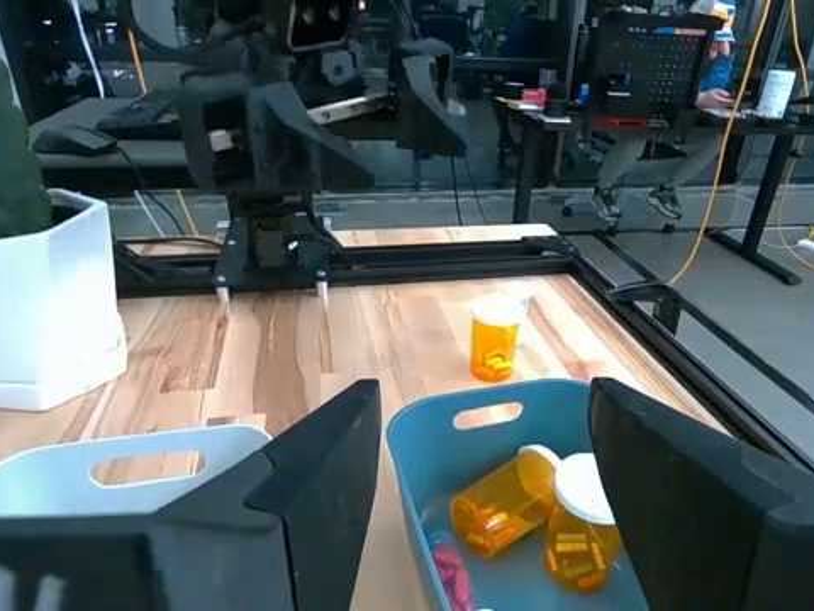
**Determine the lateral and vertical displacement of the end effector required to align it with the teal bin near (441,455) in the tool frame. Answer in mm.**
Left 12 millimetres; down 153 millimetres.

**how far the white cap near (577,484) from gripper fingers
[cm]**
20.9 centimetres.

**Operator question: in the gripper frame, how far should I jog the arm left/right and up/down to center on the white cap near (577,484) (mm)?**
Right 60 millimetres; down 136 millimetres.

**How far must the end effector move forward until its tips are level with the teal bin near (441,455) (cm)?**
19.6 centimetres.

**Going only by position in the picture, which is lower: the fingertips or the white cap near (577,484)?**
The white cap near (577,484).

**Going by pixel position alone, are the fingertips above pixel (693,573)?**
Yes.

